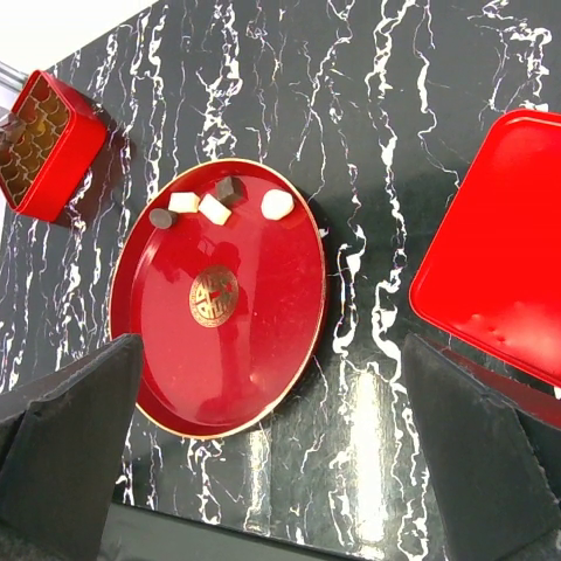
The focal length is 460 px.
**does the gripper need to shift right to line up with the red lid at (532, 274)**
yes

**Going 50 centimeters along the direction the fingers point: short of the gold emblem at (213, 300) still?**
no

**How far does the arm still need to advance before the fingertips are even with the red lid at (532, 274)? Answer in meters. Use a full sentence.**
The along-axis distance from the fingertips to the red lid at (532, 274) works out to 0.15 meters.

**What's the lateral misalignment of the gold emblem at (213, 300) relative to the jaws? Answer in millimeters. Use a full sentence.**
The TCP must translate sideways to align with the gold emblem at (213, 300), by 67 millimeters left.

